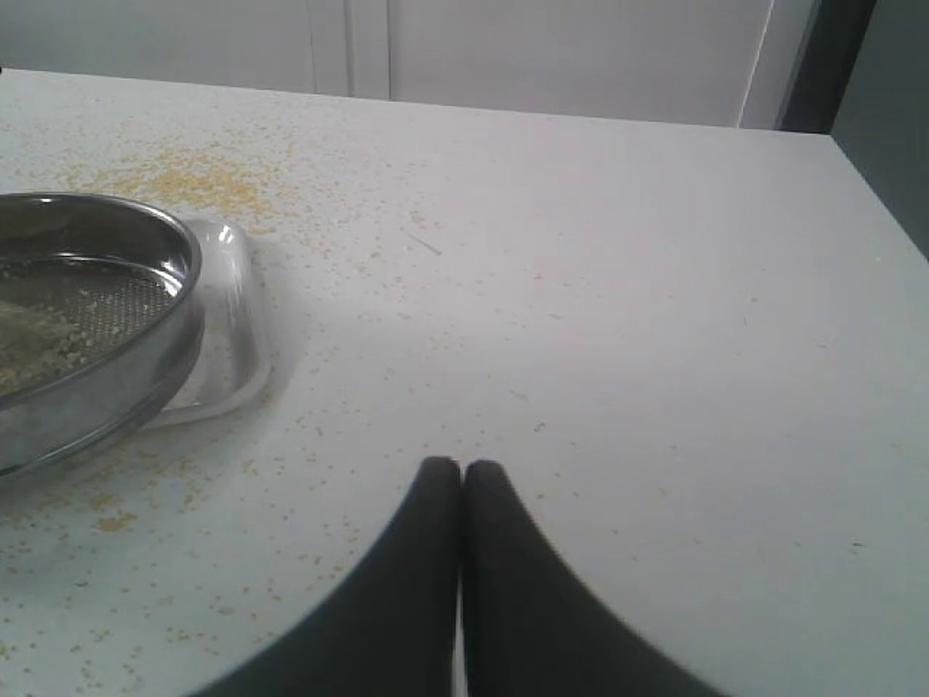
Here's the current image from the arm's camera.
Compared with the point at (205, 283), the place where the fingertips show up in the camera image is lower.
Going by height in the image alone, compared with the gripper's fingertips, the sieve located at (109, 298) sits higher.
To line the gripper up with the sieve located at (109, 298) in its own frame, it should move 19.6 centimetres left and 6.1 centimetres down.
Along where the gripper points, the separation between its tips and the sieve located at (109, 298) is 28.8 centimetres.
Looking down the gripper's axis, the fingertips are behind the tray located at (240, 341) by 26.9 centimetres.
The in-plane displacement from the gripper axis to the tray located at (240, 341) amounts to 12.0 centimetres left and 8.0 centimetres down.
